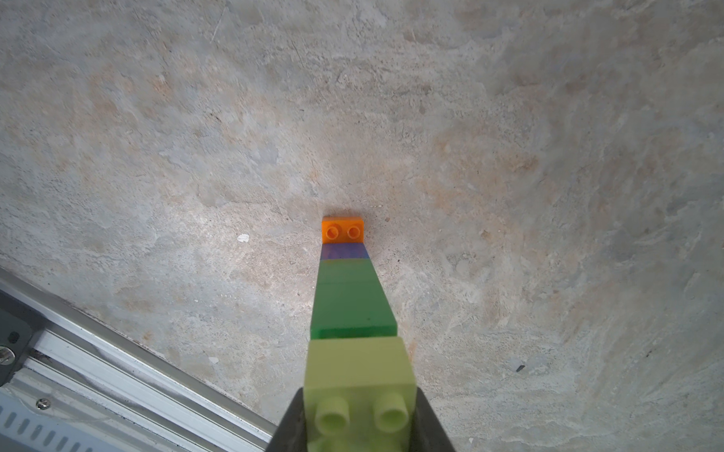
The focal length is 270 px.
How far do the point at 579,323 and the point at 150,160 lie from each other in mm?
403

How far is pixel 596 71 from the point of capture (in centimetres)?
22.1

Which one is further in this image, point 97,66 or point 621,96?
point 621,96

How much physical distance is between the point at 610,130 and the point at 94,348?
0.466 meters

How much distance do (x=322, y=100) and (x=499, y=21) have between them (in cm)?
14.0

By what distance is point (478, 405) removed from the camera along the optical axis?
274 millimetres

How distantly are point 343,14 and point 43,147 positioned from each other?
229 mm

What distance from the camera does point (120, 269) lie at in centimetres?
21.3

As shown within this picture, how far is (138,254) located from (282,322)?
125 mm

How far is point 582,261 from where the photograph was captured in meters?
0.253

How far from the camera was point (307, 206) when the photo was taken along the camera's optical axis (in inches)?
8.61

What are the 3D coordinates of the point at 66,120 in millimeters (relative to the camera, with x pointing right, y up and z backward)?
(-207, 69, -192)

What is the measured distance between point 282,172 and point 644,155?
306mm

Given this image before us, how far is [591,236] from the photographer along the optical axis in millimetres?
249

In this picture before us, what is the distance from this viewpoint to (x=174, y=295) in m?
0.222

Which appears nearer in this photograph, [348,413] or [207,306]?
[348,413]

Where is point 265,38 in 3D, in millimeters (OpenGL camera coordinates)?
(-67, 121, -195)

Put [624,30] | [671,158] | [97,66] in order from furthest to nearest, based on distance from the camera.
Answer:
[671,158]
[624,30]
[97,66]

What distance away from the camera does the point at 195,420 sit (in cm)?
24.3

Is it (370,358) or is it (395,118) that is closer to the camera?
(370,358)

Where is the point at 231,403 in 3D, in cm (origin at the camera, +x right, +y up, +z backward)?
(-12.4, -15.7, -24.6)

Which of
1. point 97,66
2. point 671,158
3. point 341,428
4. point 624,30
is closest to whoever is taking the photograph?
point 341,428

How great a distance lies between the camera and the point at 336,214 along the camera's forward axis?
8.74 inches
